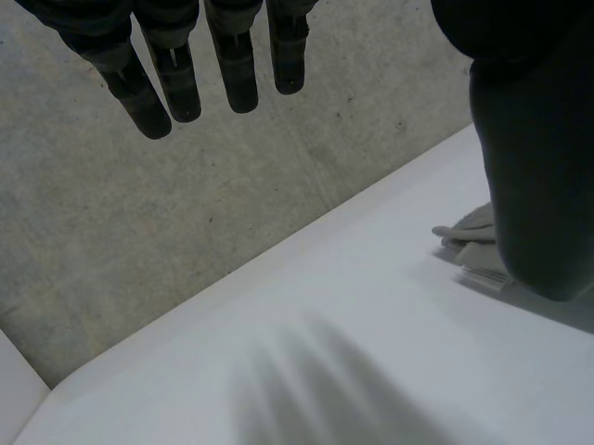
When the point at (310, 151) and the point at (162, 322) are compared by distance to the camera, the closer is the point at (162, 322).
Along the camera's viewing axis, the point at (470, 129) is 745 mm out.
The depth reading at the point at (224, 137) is 653 mm.
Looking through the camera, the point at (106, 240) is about 607 mm away.
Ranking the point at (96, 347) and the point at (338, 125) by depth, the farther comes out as the point at (338, 125).
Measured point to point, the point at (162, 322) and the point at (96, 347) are 125 mm apart.
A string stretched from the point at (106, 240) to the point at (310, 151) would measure 392 mm.
